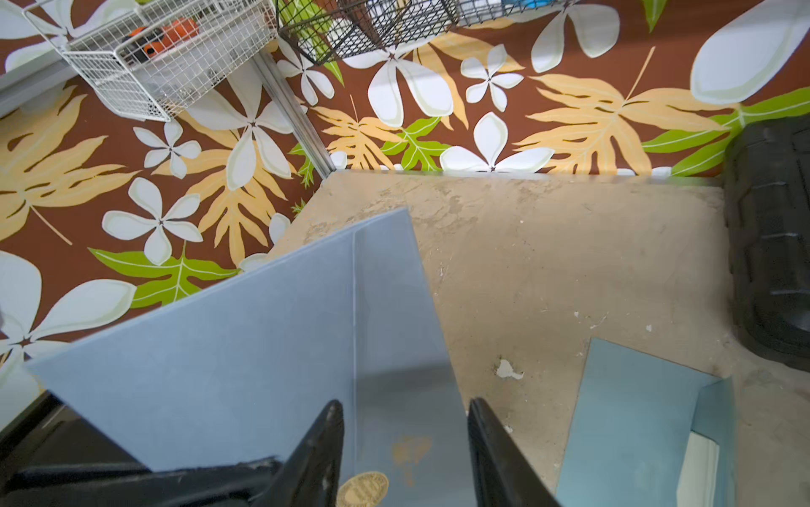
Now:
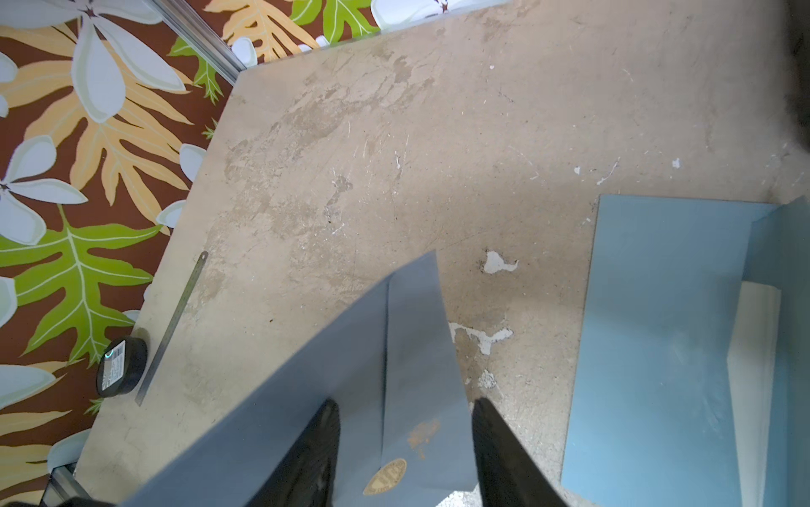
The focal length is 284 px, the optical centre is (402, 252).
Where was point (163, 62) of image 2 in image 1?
[283, 157]
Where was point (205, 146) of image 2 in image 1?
[291, 218]
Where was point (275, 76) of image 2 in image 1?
[358, 182]
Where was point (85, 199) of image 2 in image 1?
[201, 240]
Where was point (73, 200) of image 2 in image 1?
[194, 239]
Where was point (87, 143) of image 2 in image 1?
[218, 202]
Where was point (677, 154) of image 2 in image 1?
[650, 321]
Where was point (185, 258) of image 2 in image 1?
hidden
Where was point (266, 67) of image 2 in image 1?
[352, 173]
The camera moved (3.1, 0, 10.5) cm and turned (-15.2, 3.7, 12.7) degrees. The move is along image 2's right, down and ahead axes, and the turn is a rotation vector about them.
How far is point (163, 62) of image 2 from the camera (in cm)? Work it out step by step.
In image 1: (283, 157)
Lens distortion: small, but non-square pixels can throw off triangulation
Depth ≈ 52.5 cm
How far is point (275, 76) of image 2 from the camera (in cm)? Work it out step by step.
In image 1: (358, 182)
Lens distortion: small, but non-square pixels can throw off triangulation
Depth ≈ 53.3 cm
